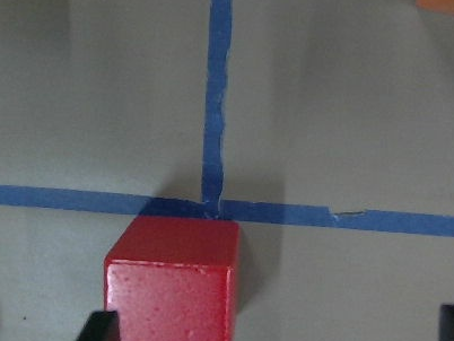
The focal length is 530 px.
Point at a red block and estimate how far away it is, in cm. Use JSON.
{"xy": [171, 268], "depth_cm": 19.8}
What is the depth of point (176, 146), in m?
0.240
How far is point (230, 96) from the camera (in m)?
0.235
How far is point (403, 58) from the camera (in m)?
0.228
